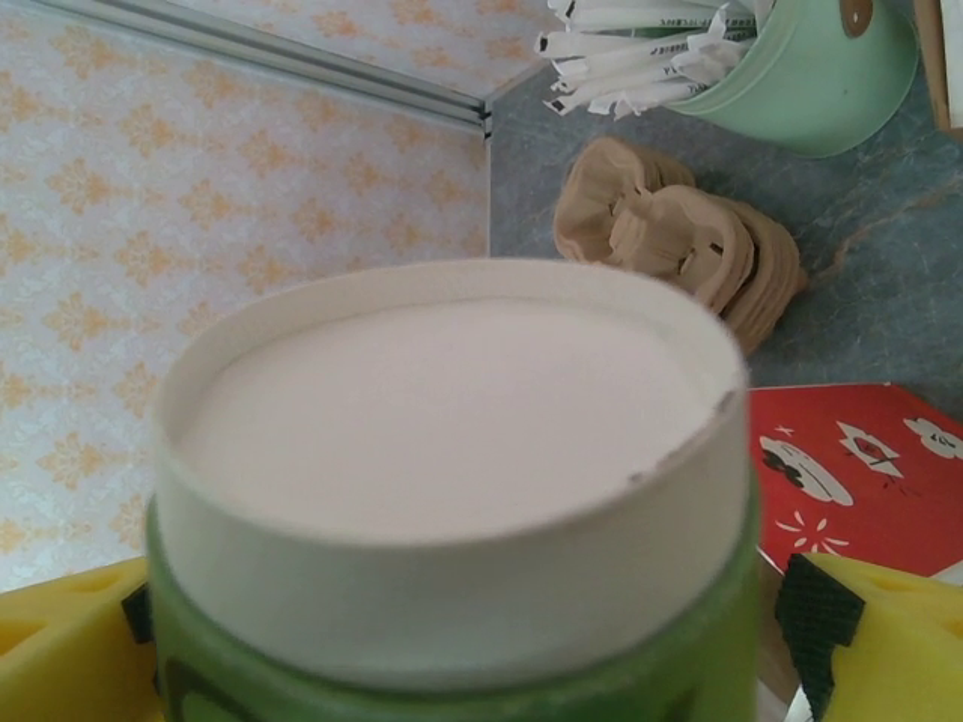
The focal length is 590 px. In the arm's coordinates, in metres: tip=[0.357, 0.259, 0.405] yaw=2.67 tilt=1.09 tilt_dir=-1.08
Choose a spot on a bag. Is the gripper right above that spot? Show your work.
Bag: pixel (858, 467)
Going straight down, the gripper lands: right of the image
Error right in the image ≈ -0.053 m
Error up in the image ≈ -0.002 m
Image right, in the arm's axes = (cos(yaw), sin(yaw)) = (cos(2.67), sin(2.67)) = (-0.891, 0.454)
Image up, in the arm's axes = (-sin(yaw), cos(yaw)) = (-0.454, -0.891)
Move = error right · image right + error up · image up = -0.053 · (-0.891, 0.454) + (-0.002) · (-0.454, -0.891) = (0.048, -0.022) m
New position = tip + move = (0.357, 0.259) + (0.048, -0.022) = (0.405, 0.237) m
Length of the move = √(0.048² + (-0.022)²) = 0.053 m
Lined up (within 0.02 m)? 0.053 ≥ 0.02, so no
